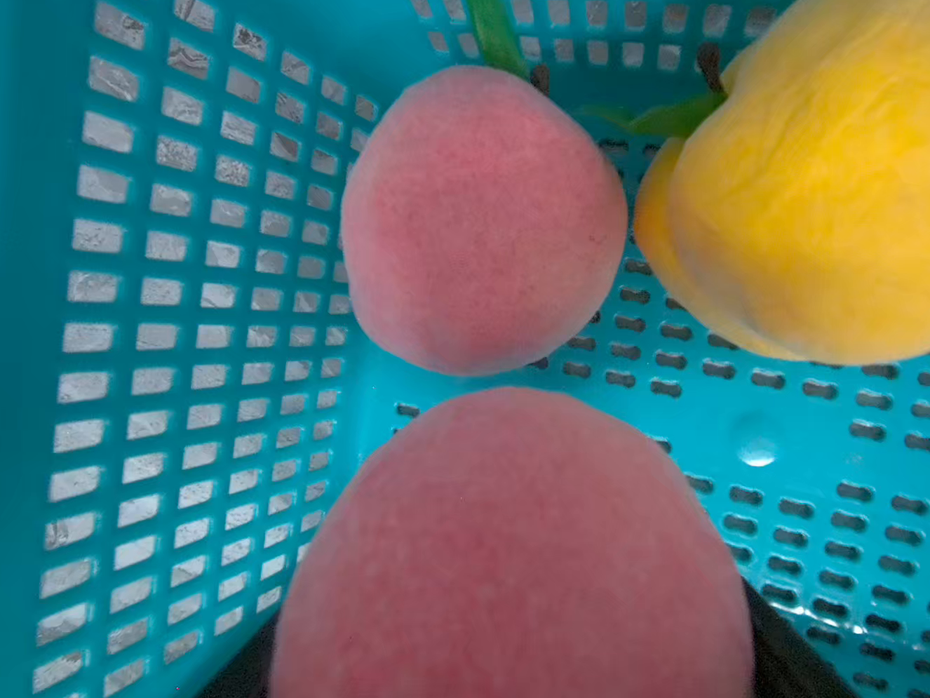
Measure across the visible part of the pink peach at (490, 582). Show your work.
True size ≈ 7.1 cm
Endpoints: (292, 582), (740, 582)
Size in the image = 740 − 292 = 448 px
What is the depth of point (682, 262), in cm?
10.5
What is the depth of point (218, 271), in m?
0.126
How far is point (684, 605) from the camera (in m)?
0.068
